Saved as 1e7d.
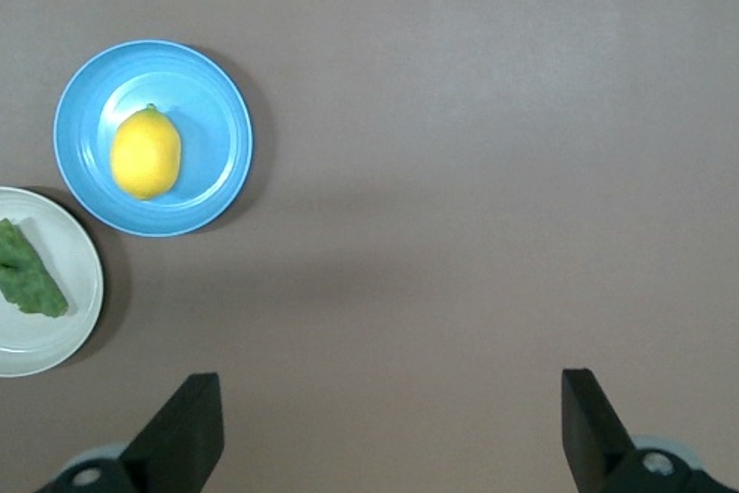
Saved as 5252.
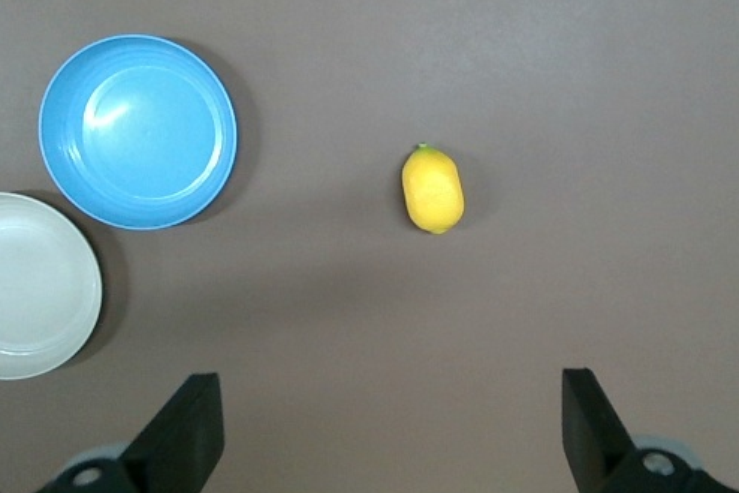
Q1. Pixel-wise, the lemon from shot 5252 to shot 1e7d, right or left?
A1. Left.

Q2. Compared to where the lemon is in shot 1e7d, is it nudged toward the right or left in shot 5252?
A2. Right.

